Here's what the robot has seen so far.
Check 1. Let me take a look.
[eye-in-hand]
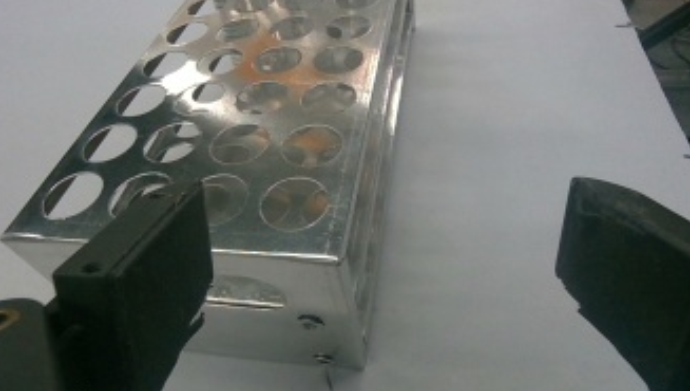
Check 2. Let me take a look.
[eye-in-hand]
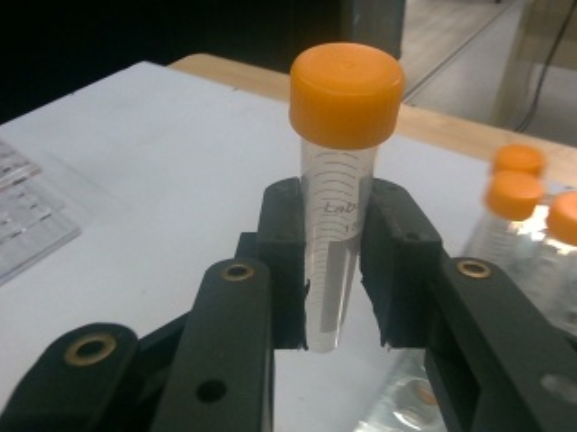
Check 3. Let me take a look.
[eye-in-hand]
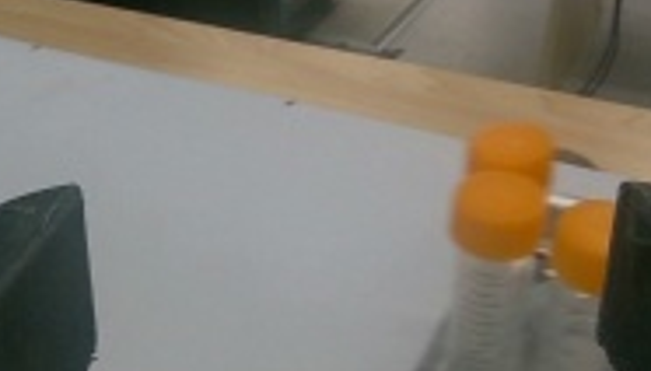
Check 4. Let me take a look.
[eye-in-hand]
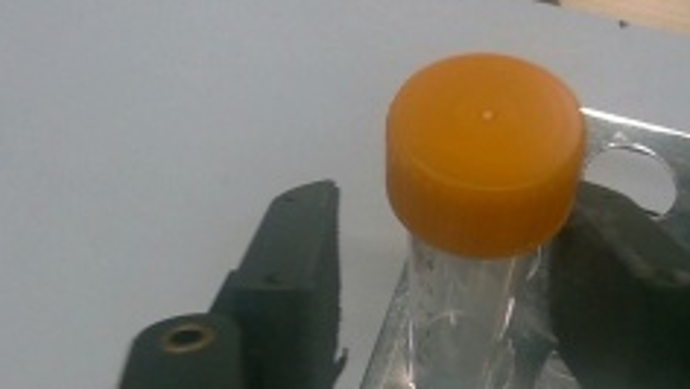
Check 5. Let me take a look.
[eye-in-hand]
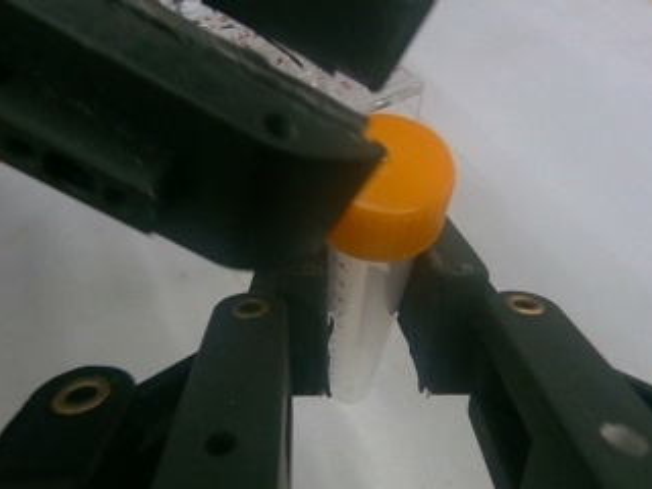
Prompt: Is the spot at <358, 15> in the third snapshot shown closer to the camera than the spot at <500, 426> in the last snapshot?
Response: Nope

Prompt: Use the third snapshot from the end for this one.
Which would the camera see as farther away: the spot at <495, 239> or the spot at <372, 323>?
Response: The spot at <372, 323>

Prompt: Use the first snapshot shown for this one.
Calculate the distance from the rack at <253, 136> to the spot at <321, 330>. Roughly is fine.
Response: 67 mm

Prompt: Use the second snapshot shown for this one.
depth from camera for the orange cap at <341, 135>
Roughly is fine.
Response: 68 mm

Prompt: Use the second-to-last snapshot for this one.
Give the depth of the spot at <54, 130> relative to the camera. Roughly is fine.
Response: 238 mm

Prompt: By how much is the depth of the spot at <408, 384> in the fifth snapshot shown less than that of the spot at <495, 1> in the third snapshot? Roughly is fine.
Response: 1951 mm

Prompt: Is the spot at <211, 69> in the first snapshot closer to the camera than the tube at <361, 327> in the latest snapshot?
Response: Nope

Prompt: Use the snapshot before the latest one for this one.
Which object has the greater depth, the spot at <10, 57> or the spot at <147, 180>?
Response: The spot at <10, 57>

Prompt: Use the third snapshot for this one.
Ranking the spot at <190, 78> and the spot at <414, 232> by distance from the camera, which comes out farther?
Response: The spot at <190, 78>

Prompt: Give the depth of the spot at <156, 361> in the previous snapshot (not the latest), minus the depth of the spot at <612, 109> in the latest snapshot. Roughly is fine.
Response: -200 mm

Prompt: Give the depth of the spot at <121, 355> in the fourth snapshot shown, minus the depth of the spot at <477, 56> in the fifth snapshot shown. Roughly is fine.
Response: -114 mm

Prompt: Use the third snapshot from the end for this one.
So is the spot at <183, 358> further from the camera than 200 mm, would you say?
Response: Yep

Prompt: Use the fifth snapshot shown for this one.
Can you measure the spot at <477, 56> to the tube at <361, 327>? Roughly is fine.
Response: 272 mm

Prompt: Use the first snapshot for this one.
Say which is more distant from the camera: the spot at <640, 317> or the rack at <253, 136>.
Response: The rack at <253, 136>

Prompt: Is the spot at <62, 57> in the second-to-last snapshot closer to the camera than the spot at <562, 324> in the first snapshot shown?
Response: Nope

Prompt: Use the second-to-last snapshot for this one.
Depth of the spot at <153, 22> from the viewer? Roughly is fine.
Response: 267 mm

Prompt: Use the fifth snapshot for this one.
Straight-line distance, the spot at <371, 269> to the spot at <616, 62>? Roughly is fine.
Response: 314 mm

